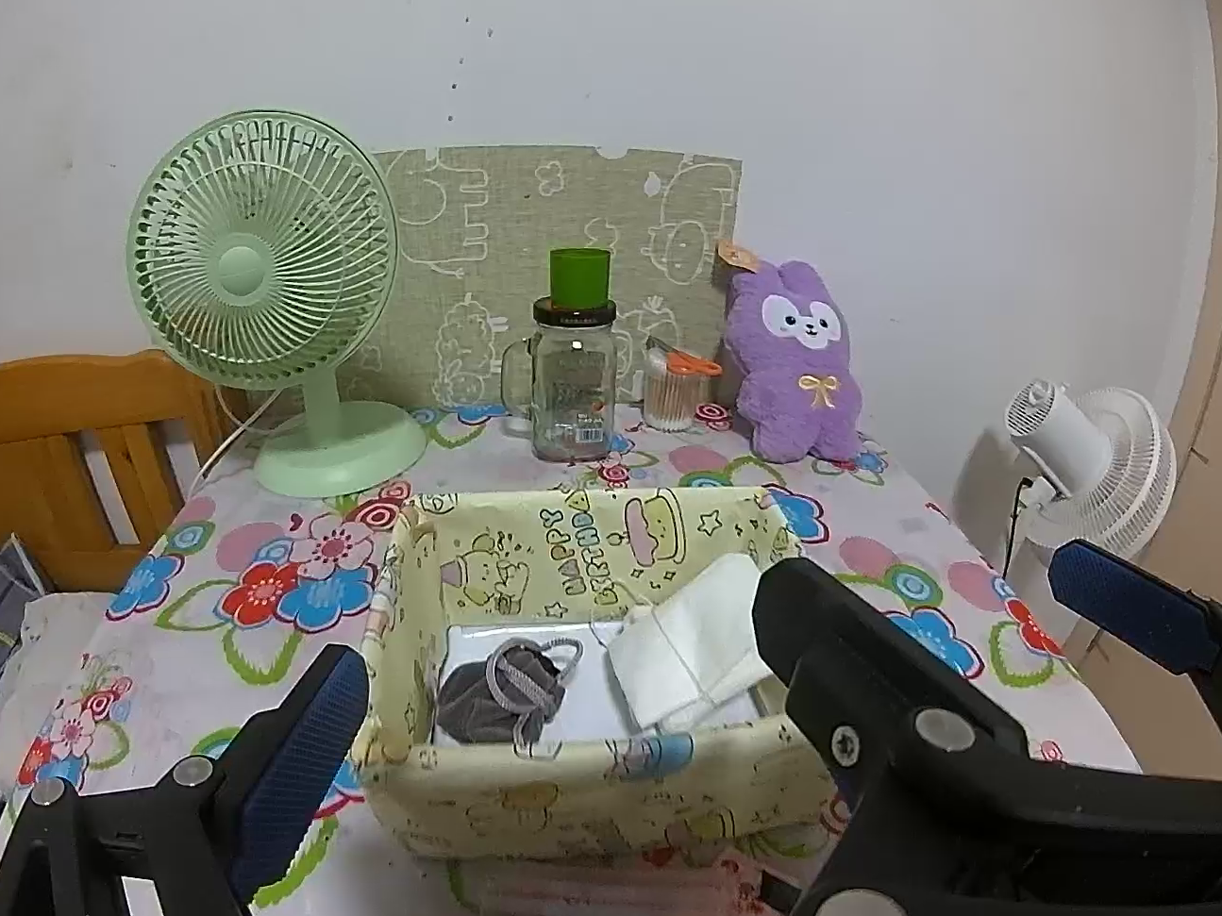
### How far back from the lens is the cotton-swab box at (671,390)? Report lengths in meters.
about 0.568 meters

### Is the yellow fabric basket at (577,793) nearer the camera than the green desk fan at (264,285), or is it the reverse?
the yellow fabric basket

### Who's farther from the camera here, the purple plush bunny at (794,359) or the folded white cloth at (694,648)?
the purple plush bunny

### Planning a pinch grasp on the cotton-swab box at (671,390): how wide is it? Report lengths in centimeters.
about 7.2 centimeters

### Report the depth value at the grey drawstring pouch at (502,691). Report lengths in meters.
about 0.255 meters

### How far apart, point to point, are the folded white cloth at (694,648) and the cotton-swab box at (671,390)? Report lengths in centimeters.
about 35.1 centimeters

